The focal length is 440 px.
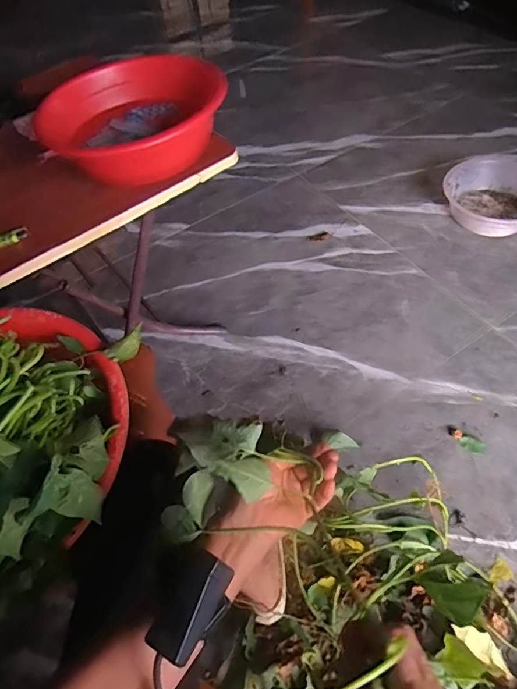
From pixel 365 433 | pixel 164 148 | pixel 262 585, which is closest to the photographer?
pixel 164 148

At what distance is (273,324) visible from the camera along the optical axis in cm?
104.4

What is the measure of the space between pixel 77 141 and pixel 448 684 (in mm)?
827

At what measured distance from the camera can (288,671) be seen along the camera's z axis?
0.669 meters

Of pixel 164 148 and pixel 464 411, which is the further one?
pixel 464 411

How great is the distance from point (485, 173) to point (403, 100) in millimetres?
421

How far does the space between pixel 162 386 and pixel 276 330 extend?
291 mm

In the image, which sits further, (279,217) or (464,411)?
(279,217)

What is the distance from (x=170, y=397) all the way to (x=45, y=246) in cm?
43.0

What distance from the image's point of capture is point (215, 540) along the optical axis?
36.8 cm

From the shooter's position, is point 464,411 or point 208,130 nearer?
point 208,130

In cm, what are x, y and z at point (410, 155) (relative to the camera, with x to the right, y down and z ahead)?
(44.0, -55.0, 128.5)

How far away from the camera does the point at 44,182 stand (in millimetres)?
683

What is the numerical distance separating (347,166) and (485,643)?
1.158m

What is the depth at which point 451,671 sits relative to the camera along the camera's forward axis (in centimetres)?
33.9

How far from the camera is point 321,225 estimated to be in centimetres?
119.5

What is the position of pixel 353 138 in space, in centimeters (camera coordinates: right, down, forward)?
(29.0, -63.3, 135.8)

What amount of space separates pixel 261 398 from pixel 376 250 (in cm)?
49.9

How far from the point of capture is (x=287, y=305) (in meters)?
1.069

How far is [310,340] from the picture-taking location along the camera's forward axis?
1.018 metres

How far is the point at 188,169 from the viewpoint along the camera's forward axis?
683 millimetres

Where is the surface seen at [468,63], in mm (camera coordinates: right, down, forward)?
(702, -939, 1478)

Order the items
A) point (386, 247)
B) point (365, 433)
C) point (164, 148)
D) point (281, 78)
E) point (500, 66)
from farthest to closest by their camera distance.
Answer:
point (281, 78)
point (500, 66)
point (386, 247)
point (365, 433)
point (164, 148)
